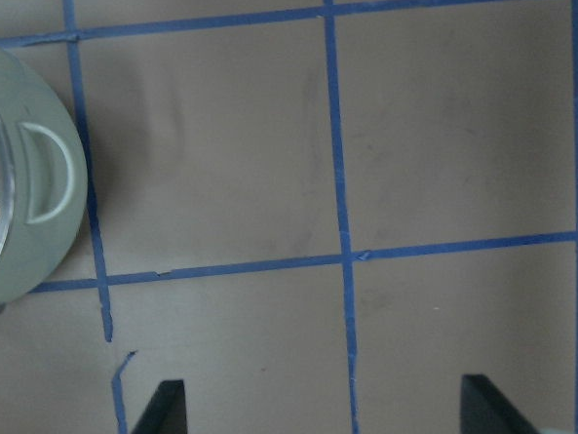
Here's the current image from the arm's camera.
Prompt: Tell me if the point at (135, 182) is nearer to the camera than 100cm.
1: Yes
2: No
Response: 1

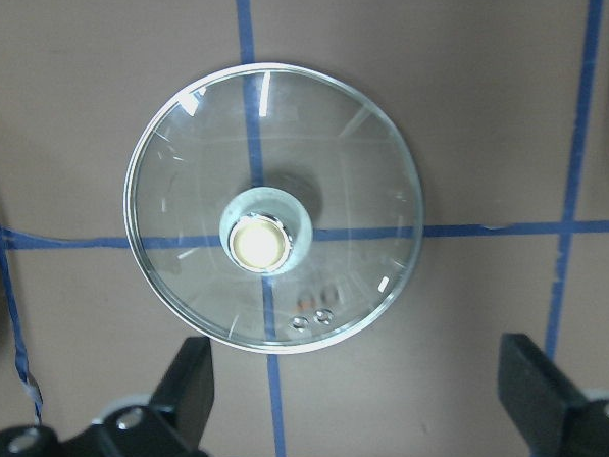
Prompt: Tell me if the point at (454, 396) is nearer to the camera than 100cm.
1: Yes
2: No
Response: 1

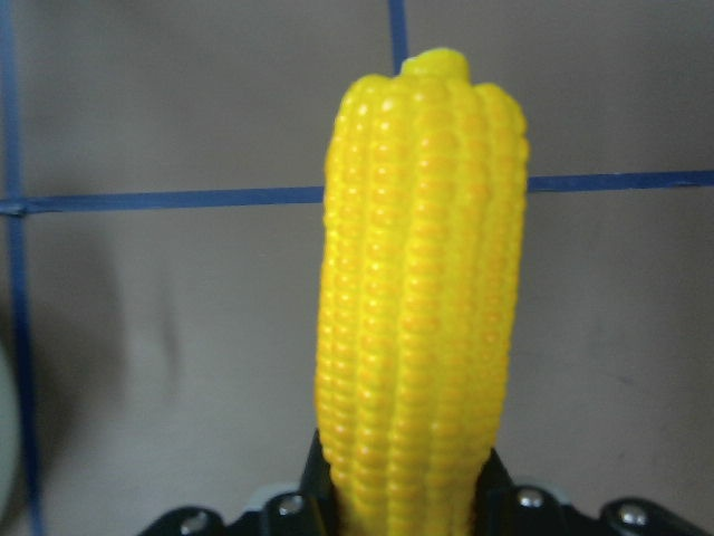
Prompt: Tell me if the point at (373, 334) is nearer to the camera than 6cm.
1: Yes
2: No
Response: 2

